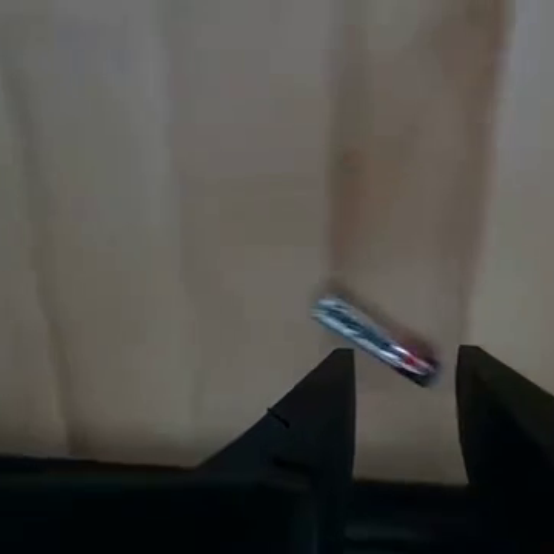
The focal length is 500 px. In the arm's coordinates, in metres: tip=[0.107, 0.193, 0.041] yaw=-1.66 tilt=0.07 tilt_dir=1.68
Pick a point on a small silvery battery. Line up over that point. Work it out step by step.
Small silvery battery: pixel (374, 339)
Going straight down, the gripper lands at: (392, 278)
Error right in the picture ≈ -0.005 m
Error up in the picture ≈ -0.021 m
Picture right, in the arm's axes = (cos(yaw), sin(yaw)) = (cos(-1.66), sin(-1.66)) = (-0.089, -0.996)
Picture up, in the arm's axes = (-sin(yaw), cos(yaw)) = (0.996, -0.089)
Move = error right * picture right + error up * picture up = -0.005 * (-0.089, -0.996) + (-0.021) * (0.996, -0.089) = (-0.020, 0.007) m
Goal = tip + move = (0.107, 0.193) + (-0.020, 0.007) = (0.087, 0.200) m
Distance to move = sqrt((-0.020)^2 + 0.007^2) = 0.021 m
Lined up already (within 0.02 m)? 0.021 >= 0.02, so no
